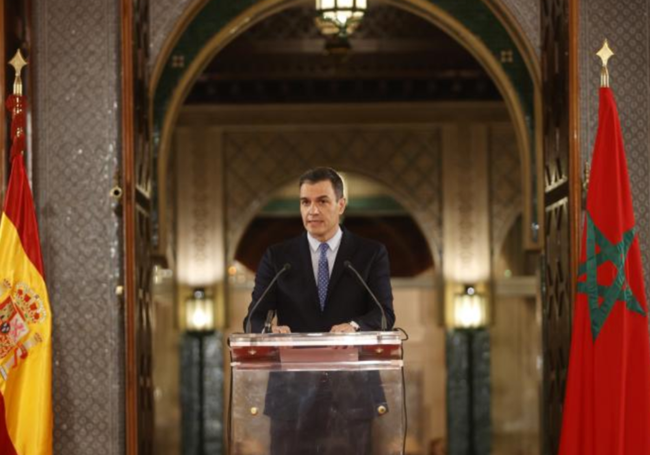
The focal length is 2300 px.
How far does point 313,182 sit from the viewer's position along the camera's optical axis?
9.29m

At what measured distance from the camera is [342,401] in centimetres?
855

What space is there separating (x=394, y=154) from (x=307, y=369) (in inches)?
692

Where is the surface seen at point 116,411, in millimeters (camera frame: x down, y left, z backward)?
(1012, 1146, -12633)

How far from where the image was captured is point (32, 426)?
38.0ft

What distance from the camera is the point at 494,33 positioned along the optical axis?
54.8 ft

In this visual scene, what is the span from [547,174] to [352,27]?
426 centimetres

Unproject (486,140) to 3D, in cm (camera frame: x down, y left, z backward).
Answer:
(-99, -182, -2589)

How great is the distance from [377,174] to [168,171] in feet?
7.74

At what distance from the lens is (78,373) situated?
41.6 feet

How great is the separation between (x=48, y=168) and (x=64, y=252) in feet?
1.61

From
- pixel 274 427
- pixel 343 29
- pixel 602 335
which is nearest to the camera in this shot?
pixel 274 427

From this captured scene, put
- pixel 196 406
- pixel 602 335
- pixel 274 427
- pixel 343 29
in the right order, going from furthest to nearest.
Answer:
pixel 196 406, pixel 343 29, pixel 602 335, pixel 274 427

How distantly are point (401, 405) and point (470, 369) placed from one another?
17280mm

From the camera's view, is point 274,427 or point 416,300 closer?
point 274,427

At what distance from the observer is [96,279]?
41.9 feet

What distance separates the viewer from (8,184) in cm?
1187

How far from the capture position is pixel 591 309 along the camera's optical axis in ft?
38.5

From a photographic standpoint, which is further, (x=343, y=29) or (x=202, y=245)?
(x=202, y=245)

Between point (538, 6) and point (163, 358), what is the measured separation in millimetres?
12998

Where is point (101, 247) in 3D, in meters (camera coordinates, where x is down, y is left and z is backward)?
(0.11, 1.25, -12.80)

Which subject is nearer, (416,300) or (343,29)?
(343,29)

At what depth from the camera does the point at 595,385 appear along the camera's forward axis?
11539mm
